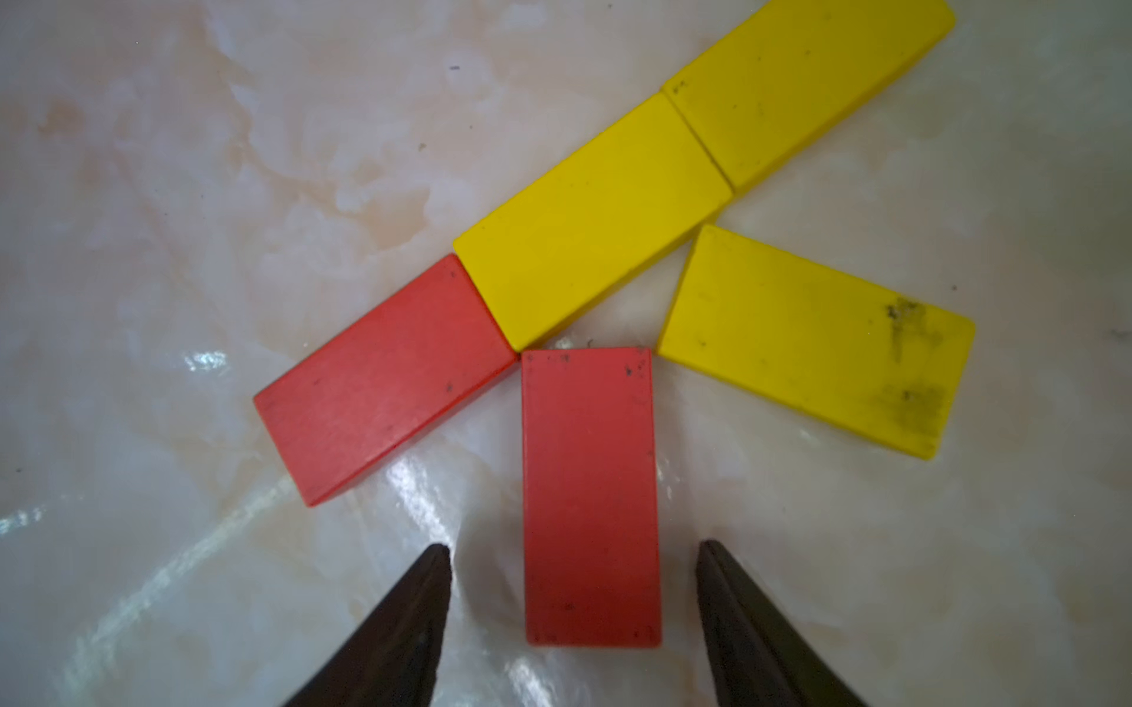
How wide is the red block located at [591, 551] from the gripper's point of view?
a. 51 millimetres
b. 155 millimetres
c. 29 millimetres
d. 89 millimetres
c

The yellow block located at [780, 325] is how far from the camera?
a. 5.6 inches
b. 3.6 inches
b

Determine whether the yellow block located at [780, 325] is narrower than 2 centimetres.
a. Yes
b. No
b

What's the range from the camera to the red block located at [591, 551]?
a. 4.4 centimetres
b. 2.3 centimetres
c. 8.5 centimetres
c

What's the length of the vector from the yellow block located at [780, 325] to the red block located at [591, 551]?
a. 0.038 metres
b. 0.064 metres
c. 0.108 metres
b

